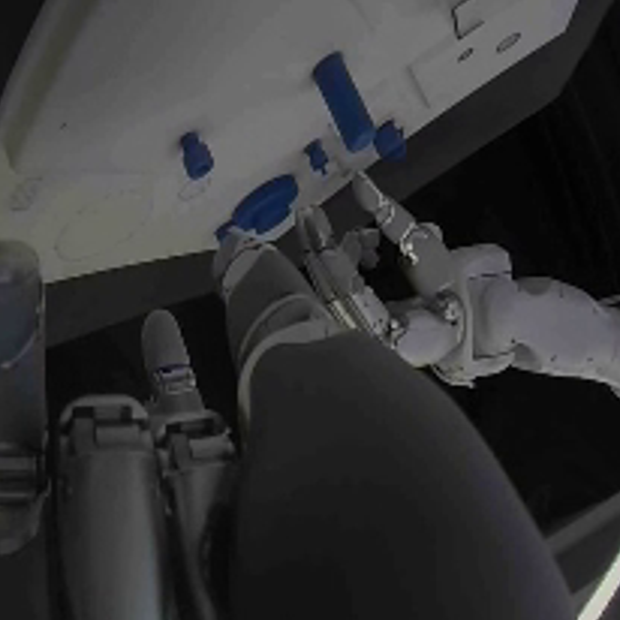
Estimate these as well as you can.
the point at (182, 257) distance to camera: 1.2 feet
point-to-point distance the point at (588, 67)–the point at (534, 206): 1.6 feet
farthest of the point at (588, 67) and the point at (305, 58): the point at (588, 67)
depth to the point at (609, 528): 6.2 feet
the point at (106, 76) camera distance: 0.4 feet
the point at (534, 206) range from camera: 4.7 feet
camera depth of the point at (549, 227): 4.7 feet
